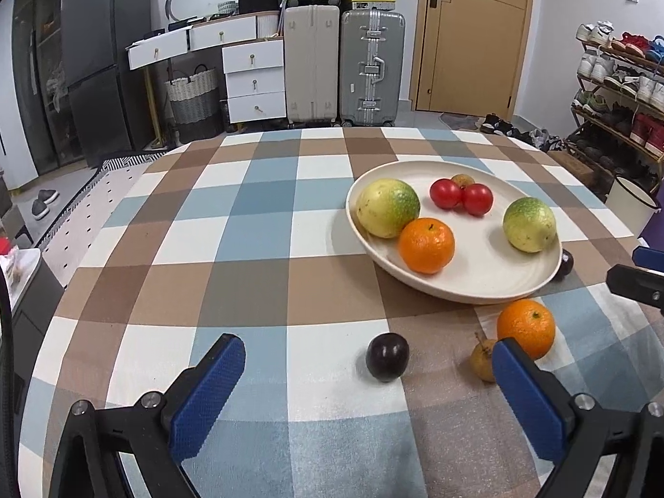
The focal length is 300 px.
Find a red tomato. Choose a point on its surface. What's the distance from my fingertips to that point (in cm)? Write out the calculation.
Where the fingertips would meet: pixel (367, 328), depth ≈ 13.1 cm
Red tomato: pixel (447, 193), depth ≈ 31.8 cm
Ahead = object depth - fingertip depth = 31.8 - 13.1 = 18.7 cm
Right of the fingertips ≈ 8.9 cm
Down from the fingertips ≈ -9.9 cm
Straight-line distance = √(ahead² + right² + down²) = √(18.7² + 8.9² + (-9.9)²) = 23.0 cm
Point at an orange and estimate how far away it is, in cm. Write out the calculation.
Position in the image: (425, 243)
Edge pixels: (406, 225), (446, 265)
Size in the image = √((446 - 406)² + (265 - 225)²) = 57 px
True size ≈ 4.7 cm
Depth = focal length · true size / size in the image = 300 · 4.7 / 57 = 24.7 cm
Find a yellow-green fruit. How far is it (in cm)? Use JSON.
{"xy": [529, 221], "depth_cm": 25.6}
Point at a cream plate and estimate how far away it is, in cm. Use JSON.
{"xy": [487, 269], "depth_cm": 26.3}
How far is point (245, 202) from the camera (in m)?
0.333
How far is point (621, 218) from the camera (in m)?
1.014
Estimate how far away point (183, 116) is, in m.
1.644
